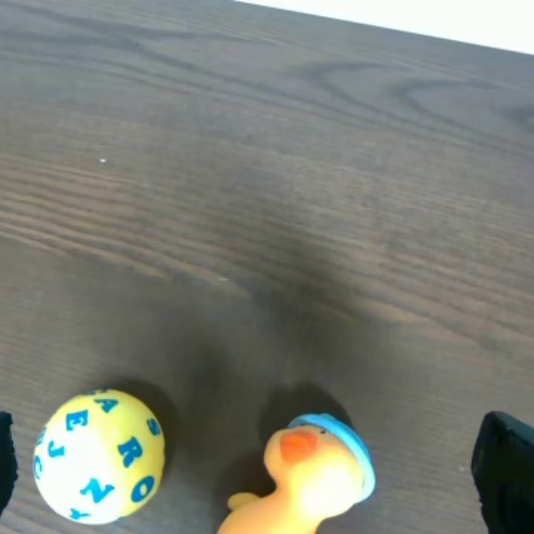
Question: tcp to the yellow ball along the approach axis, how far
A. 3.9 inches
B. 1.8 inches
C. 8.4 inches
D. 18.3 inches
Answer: A.

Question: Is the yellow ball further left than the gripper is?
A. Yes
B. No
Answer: A.

